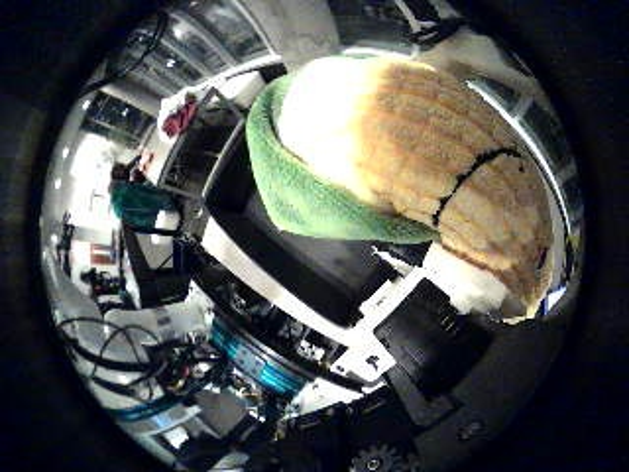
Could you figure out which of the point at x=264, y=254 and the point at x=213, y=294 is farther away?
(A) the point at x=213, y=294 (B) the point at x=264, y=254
A
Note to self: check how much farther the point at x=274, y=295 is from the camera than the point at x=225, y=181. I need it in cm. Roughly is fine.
6 centimetres.
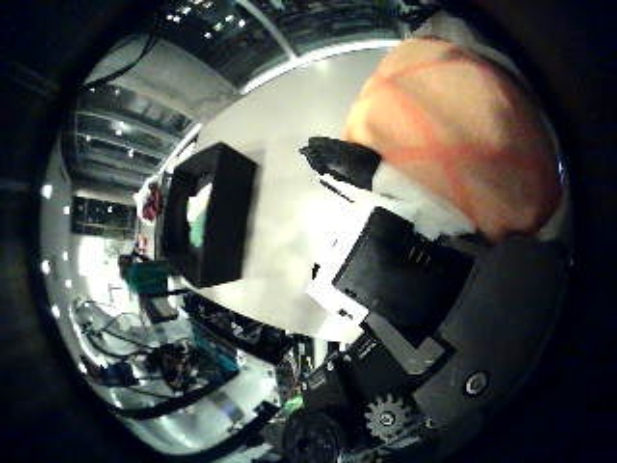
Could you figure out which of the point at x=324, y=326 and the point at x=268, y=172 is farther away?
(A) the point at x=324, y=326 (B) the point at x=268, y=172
B
